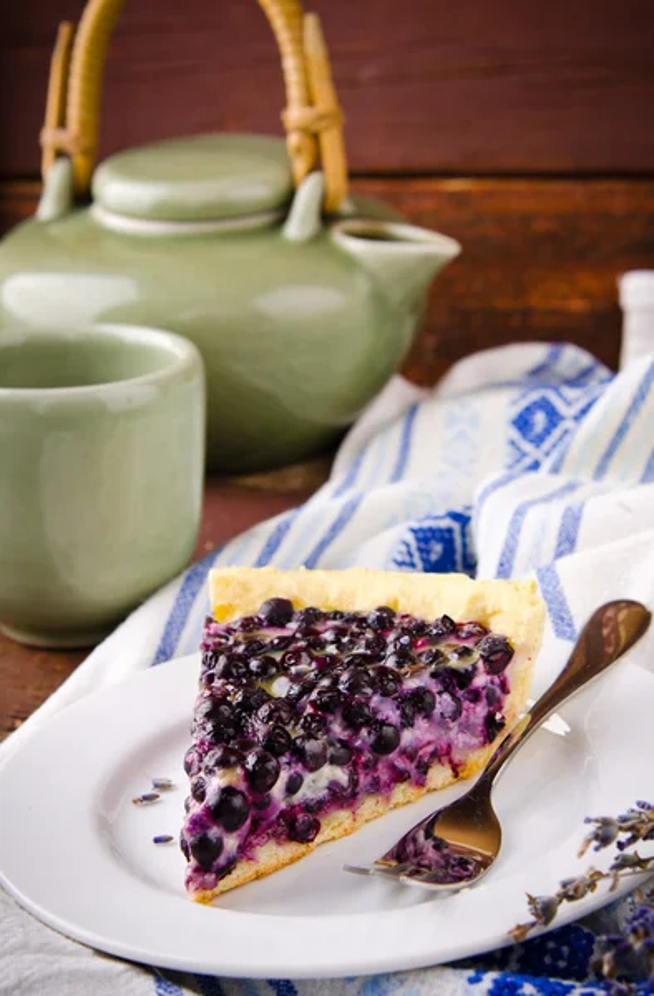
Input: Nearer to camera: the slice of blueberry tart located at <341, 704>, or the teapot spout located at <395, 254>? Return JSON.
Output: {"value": "slice of blueberry tart"}
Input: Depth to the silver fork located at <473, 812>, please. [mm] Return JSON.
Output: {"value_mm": 515}
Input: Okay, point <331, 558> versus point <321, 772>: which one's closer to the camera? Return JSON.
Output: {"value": "point <321, 772>"}
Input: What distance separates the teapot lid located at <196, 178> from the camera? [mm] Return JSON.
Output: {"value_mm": 724}
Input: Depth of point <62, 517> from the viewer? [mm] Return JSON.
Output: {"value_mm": 608}
